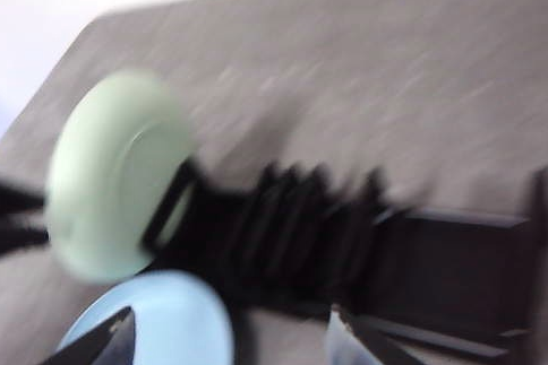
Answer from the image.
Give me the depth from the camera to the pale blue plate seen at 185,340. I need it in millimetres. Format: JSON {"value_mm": 476}
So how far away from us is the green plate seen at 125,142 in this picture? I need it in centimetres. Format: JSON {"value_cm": 41}
